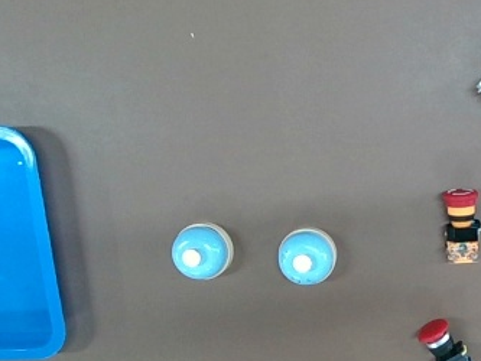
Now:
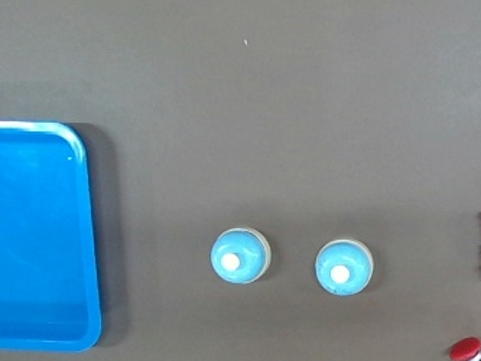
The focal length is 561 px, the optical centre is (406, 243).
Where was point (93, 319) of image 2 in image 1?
[56, 325]
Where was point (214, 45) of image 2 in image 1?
[160, 40]
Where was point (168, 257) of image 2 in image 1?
[129, 258]
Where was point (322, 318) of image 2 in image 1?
[289, 309]
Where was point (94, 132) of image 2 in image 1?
[43, 134]
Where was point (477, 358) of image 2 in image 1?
[445, 339]
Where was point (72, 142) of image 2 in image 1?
[21, 146]
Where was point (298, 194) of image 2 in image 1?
[256, 186]
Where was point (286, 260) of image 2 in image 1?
[249, 253]
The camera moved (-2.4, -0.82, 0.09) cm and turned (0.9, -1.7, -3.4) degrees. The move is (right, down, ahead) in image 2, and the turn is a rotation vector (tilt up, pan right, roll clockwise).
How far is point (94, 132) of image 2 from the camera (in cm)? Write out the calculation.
In image 1: (43, 134)
Lens distortion: too large to triangulate
Depth ≈ 62.8 cm
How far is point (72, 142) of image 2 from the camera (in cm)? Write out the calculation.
In image 1: (21, 146)
Lens distortion: too large to triangulate
Depth ≈ 59.8 cm
